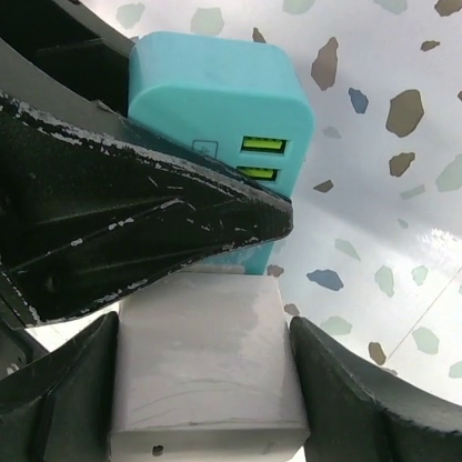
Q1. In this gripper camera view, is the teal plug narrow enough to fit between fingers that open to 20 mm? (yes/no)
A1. no

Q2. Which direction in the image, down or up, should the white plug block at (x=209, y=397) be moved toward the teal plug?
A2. up

